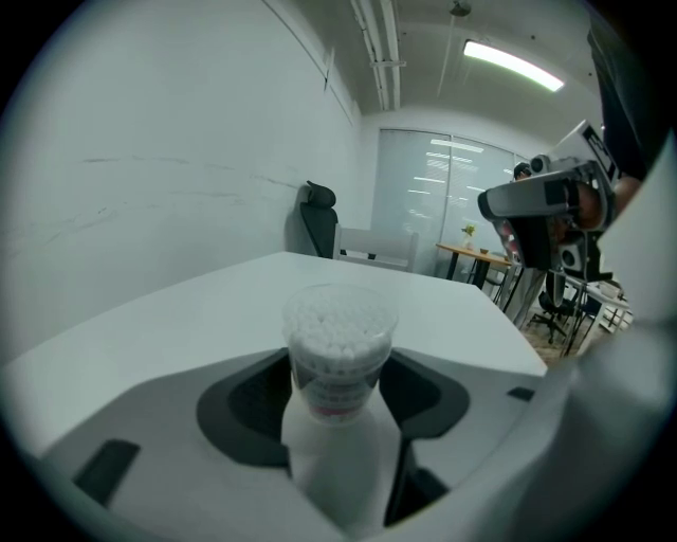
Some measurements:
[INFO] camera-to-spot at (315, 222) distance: 100 cm
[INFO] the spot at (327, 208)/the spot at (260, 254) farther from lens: the spot at (327, 208)
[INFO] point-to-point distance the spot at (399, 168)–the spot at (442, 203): 84 cm
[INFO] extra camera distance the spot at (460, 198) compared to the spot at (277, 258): 146 cm
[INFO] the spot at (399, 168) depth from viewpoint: 208 cm
